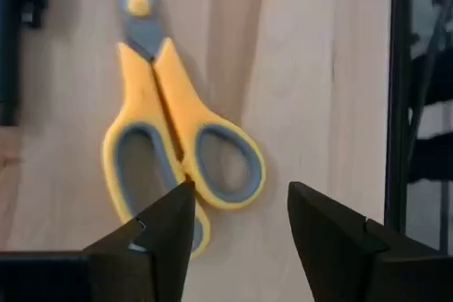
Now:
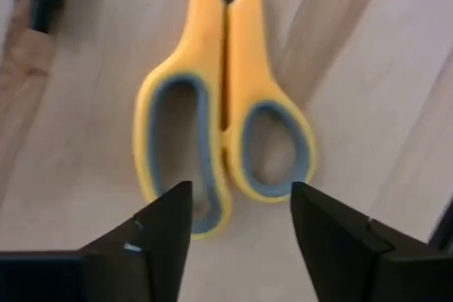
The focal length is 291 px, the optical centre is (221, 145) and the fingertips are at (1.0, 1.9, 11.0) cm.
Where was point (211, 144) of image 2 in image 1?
[175, 173]
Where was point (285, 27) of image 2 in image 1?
[202, 69]
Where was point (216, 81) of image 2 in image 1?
[162, 123]
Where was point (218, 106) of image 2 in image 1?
[171, 143]
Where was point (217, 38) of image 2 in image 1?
[152, 90]
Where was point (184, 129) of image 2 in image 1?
[149, 169]
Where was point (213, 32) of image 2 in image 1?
[147, 86]
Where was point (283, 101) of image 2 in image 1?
[220, 121]
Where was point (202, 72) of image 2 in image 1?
[149, 117]
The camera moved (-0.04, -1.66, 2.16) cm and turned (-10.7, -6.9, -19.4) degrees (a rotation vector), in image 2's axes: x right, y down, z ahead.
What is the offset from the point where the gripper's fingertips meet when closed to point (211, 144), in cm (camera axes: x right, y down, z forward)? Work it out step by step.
Match in image 1: (175, 173)
Lens distortion: small
Corrected for the turn = (175, 173) rotated by (10.7, 6.9, 19.4) degrees = (212, 109)
Shift in y = 109 - 144 = -35 px
Pixels from centre = 109 - 145 = -36 px
Depth = (focal length × move down - pixels from centre × move ahead) / shift = (291 × (-1.66) - (-36) × 2.16) / (-35) = (-483.06 - (-77.76)) / (-35) = -405.3 / (-35) = 11.6 cm
Right of the camera = (x - centre x) × depth / focal length = (211 - 221) × 11.6 / 291 = -0.4 cm
Down from the camera = (y - centre y) × depth / focal length = (144 - 145) × 11.6 / 291 = 0.0 cm
From the fingertips = (right, down, depth) - fingertips = (-0.4, 0.0, 11.6) - (1.0, 1.9, 11.0) = (-1.4, -1.9, 0.6) cm
Would the fingertips close on that exact spot? maybe
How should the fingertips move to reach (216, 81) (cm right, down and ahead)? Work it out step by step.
Match in image 1: (162, 123)
Lens distortion: small
Corrected for the turn = (162, 123) rotated by (10.7, 6.9, 19.4) degrees = (216, 56)
Shift in y = 56 - 81 = -25 px
Pixels from centre = 56 - 145 = -89 px
Depth = (focal length × move down - pixels from centre × move ahead) / shift = (291 × (-1.66) - (-89) × 2.16) / (-25) = (-483.06 - (-192.24)) / (-25) = -290.82 / (-25) = 11.6 cm
Right of the camera = (x - centre x) × depth / focal length = (216 - 221) × 11.6 / 291 = -0.2 cm
Down from the camera = (y - centre y) × depth / focal length = (81 - 145) × 11.6 / 291 = -2.6 cm
From the fingertips = (right, down, depth) - fingertips = (-0.2, -2.6, 11.6) - (1.0, 1.9, 11.0) = (-1.2, -4.5, 0.6) cm
Would the fingertips close on that exact spot? no
